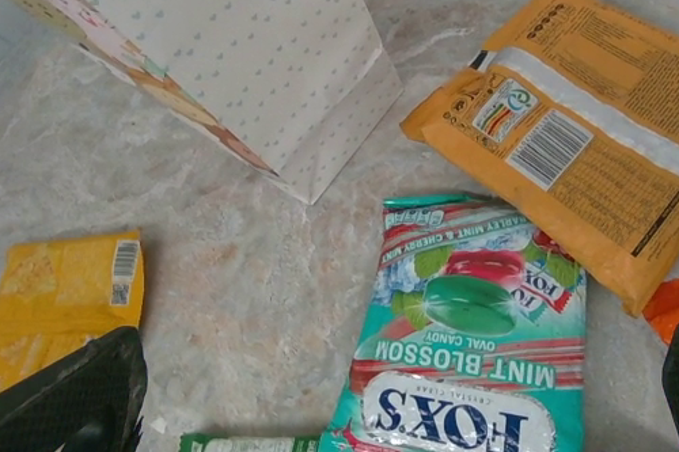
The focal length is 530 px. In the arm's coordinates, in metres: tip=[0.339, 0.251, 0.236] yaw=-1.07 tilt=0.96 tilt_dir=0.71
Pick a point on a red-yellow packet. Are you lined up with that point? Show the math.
Red-yellow packet: pixel (65, 291)
Where the gripper would land, going straight down: (518, 402)
Error right in the image ~ -0.325 m
Error up in the image ~ 0.080 m
Image right, in the arm's axes = (cos(yaw), sin(yaw)) = (cos(-1.07), sin(-1.07)) = (0.480, -0.877)
Image up, in the arm's axes = (-sin(yaw), cos(yaw)) = (0.877, 0.480)
Move = error right * image right + error up * image up = -0.325 * (0.480, -0.877) + 0.080 * (0.877, 0.480) = (-0.086, 0.323) m
New position = tip + move = (0.339, 0.251) + (-0.086, 0.323) = (0.253, 0.574) m
Distance to move = sqrt((-0.086)**2 + 0.323**2) = 0.334 m
Lined up (within 0.02 m)? 0.334 >= 0.02, so no
